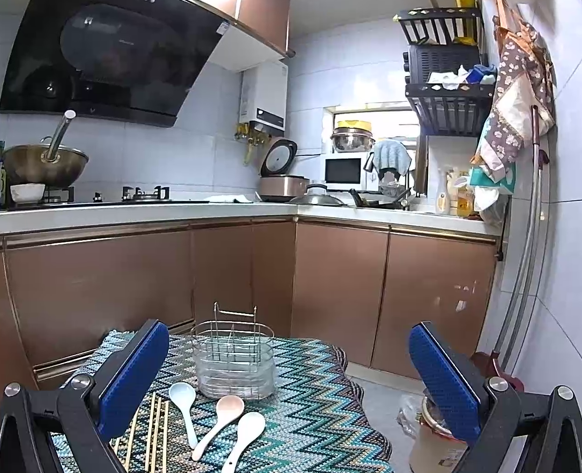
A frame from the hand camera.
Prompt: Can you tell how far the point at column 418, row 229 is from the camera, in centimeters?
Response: 103.5 centimeters

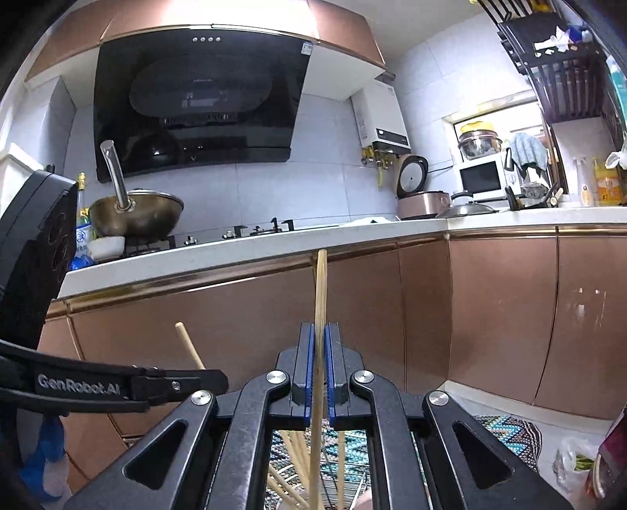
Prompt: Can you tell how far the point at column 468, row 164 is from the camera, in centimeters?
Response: 113.9 centimeters

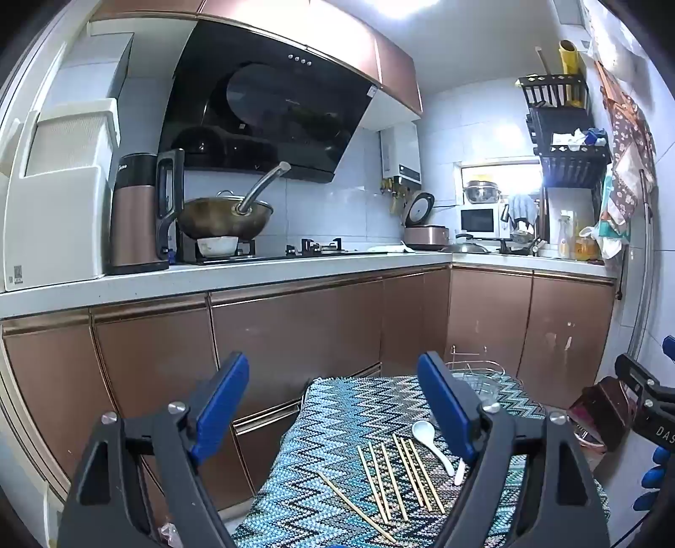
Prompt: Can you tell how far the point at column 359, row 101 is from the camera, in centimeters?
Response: 100.8 centimeters

